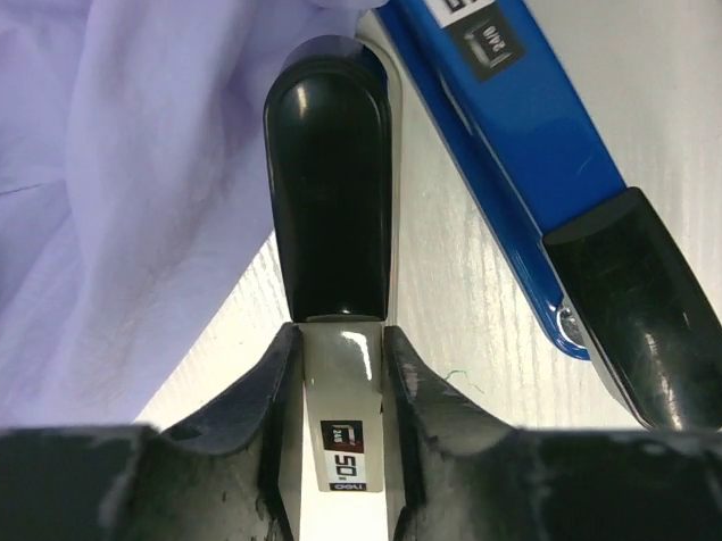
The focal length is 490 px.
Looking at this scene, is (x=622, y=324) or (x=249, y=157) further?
(x=249, y=157)

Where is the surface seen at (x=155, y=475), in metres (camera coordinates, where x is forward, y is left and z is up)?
(0.038, 0.016, -0.016)

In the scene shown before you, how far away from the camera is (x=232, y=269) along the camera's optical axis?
173 millimetres

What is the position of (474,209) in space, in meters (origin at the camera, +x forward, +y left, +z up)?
(0.172, -0.039, 0.021)

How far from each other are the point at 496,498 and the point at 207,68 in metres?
0.103

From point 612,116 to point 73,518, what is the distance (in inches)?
6.91

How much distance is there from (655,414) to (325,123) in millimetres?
104

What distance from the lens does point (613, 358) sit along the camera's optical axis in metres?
0.118

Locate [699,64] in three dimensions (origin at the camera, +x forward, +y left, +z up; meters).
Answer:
(0.153, -0.105, 0.064)

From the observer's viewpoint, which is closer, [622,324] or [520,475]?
[520,475]

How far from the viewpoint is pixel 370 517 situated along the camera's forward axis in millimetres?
218

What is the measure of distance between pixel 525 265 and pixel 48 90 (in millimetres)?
154

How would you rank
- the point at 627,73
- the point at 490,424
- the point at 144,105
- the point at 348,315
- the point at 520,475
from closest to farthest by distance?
the point at 520,475, the point at 490,424, the point at 144,105, the point at 348,315, the point at 627,73

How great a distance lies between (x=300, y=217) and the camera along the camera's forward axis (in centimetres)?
11.7

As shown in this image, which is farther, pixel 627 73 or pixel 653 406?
pixel 627 73

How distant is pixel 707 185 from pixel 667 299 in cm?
7.7

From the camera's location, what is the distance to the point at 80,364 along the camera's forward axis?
14.7cm

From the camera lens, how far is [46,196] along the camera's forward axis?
0.507 ft

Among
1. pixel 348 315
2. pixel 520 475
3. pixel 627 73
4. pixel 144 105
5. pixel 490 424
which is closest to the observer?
pixel 520 475

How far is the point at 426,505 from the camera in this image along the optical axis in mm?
63

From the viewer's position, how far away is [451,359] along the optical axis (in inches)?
7.52

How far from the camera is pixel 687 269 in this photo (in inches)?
4.49

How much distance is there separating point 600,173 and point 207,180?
0.100 metres
